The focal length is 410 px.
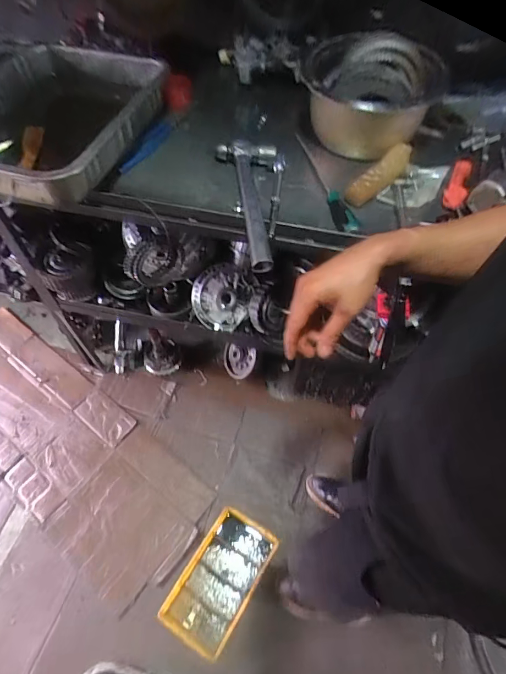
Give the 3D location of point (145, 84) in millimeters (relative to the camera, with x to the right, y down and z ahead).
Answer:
(-268, -630, 1018)

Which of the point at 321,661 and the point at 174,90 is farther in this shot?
the point at 321,661

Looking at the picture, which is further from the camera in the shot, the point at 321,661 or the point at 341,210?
the point at 321,661

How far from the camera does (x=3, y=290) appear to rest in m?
1.308

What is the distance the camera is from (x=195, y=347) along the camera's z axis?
1562 millimetres

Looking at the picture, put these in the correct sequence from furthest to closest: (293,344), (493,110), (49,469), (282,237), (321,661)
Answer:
(49,469), (321,661), (493,110), (282,237), (293,344)

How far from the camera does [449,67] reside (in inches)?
33.88

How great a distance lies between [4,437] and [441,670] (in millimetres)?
1562

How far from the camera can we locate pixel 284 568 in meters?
1.267

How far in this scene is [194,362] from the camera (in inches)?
62.11

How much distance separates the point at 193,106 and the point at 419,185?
0.586m

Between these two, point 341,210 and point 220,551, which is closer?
point 341,210

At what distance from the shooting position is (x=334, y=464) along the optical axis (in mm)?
1408

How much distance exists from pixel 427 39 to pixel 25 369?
1639 mm

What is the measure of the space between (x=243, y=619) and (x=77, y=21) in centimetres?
170.5

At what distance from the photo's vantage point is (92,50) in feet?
3.399

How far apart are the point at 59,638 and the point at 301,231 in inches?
50.92

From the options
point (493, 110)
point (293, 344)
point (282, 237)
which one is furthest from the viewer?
point (493, 110)

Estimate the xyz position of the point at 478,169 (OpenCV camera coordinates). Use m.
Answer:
(0.540, -0.402, 0.977)

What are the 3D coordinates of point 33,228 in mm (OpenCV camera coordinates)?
(-630, -310, 1171)

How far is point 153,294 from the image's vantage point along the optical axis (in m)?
1.143

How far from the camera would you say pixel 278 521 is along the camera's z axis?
4.379ft

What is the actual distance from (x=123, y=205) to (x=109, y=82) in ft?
1.437
